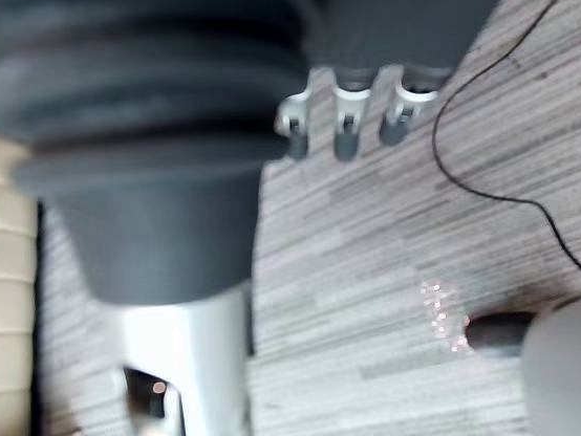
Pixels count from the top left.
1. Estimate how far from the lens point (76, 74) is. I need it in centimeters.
4.2 centimeters
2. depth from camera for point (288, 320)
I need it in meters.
0.670 meters
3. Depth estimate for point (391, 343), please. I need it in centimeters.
56.3 centimeters
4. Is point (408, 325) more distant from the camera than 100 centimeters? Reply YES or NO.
NO
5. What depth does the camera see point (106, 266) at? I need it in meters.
0.051 meters
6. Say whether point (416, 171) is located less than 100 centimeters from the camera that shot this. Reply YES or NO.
YES
